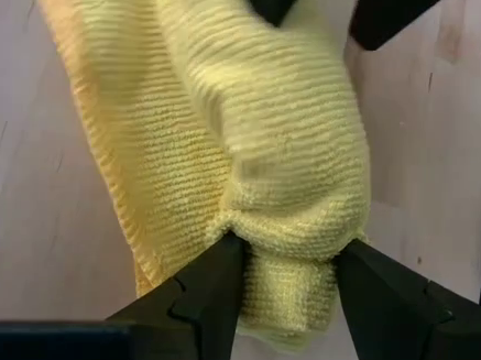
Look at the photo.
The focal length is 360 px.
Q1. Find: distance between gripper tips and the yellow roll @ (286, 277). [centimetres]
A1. 1.7

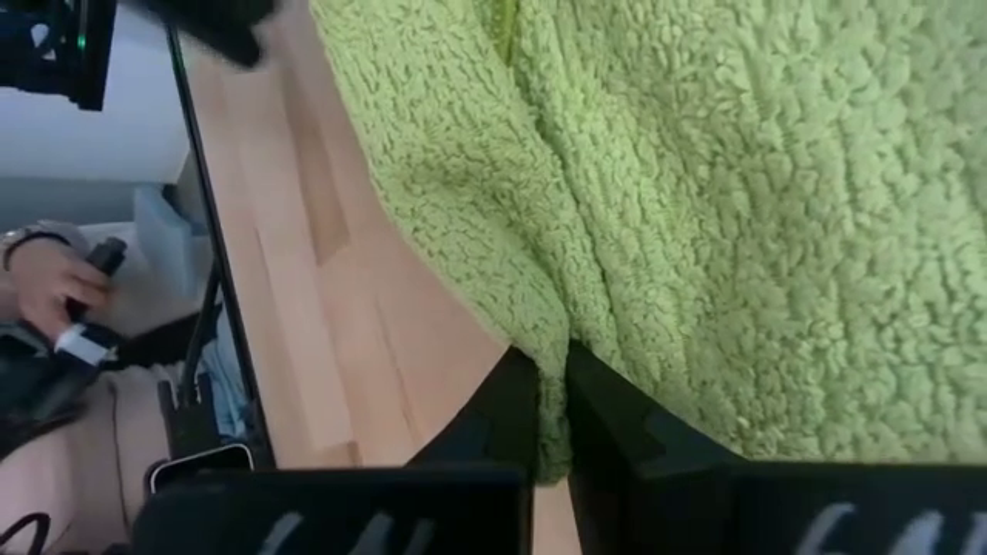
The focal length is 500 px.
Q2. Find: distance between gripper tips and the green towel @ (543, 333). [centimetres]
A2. 1.1

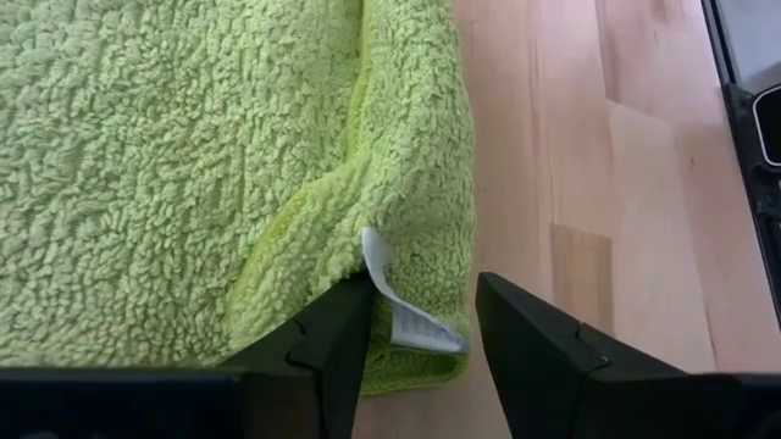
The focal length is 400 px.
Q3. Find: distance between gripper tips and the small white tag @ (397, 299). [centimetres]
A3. 1.5

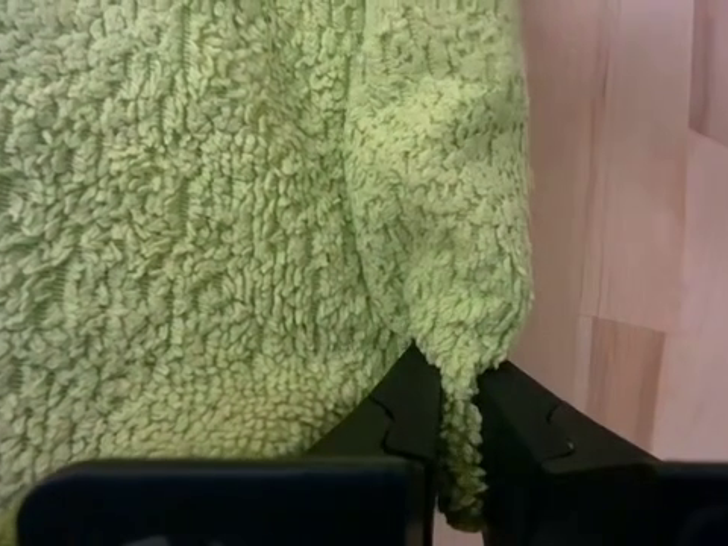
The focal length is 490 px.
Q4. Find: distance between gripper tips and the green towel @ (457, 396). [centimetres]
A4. 2.6

